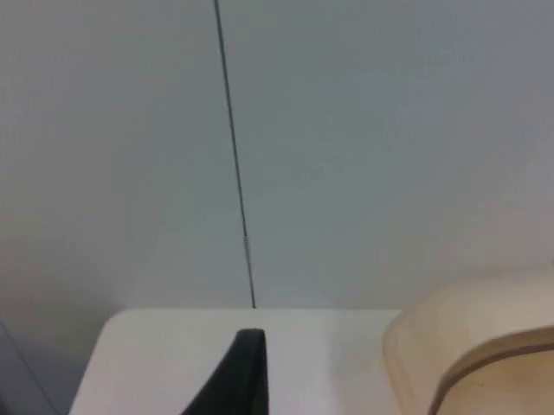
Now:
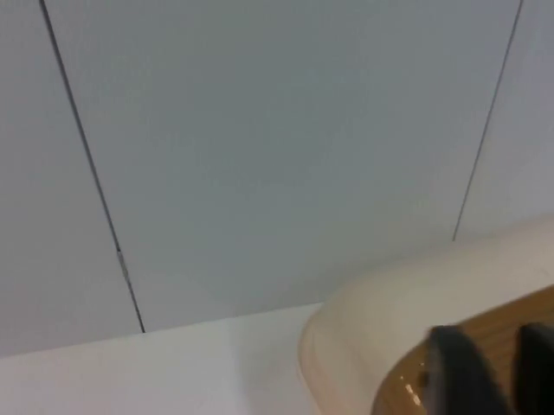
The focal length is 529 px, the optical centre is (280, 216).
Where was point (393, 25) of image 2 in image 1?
[505, 69]
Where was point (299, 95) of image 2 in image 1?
[412, 122]
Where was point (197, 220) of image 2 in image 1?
[312, 218]
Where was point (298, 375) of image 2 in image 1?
[382, 368]
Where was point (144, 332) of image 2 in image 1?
[255, 307]
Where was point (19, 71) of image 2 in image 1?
[195, 86]
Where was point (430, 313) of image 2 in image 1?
[500, 320]
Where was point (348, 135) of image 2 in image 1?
[454, 160]
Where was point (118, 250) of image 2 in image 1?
[244, 234]
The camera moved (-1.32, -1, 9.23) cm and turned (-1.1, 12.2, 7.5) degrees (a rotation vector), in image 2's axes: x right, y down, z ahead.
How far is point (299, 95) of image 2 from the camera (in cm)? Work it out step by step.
In image 1: (412, 122)
Lens distortion: small
Without the rotation = (412, 122) rotated by (1.1, -12.2, -7.5) degrees = (284, 105)
Shift in x = 284 − 299 = -15 px
Pixels from centre = 284 − 280 = 4 px
Depth = (focal length × move right − pixels from centre × move ahead) ÷ shift = (529 × (-1.32) − 4 × 9.23) ÷ (-15) = (-698.28 − 36.92) ÷ (-15) = -735.2 ÷ (-15) = 49.0 cm
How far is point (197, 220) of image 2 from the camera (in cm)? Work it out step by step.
In image 1: (312, 218)
Lens distortion: small
Without the rotation = (312, 218) rotated by (1.1, -12.2, -7.5) degrees = (198, 211)
Shift in y = 211 − 220 = -9 px, too small to triangulate
Depth ≈ 56.2 cm
